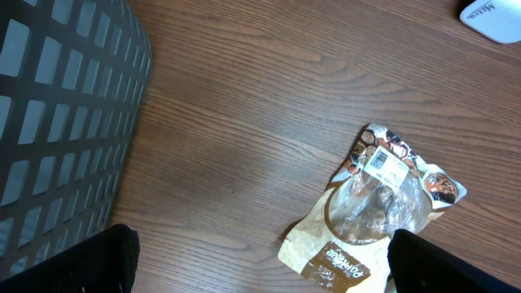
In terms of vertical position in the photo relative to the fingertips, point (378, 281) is further down.
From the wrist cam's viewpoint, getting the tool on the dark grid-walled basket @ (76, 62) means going up.
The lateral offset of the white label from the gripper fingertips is 16.5 centimetres to the right.
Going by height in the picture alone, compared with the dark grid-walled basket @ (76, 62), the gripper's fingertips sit lower.
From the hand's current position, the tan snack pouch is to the right.
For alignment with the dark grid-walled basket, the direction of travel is left.
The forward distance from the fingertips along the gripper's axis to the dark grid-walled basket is 11.8 centimetres.
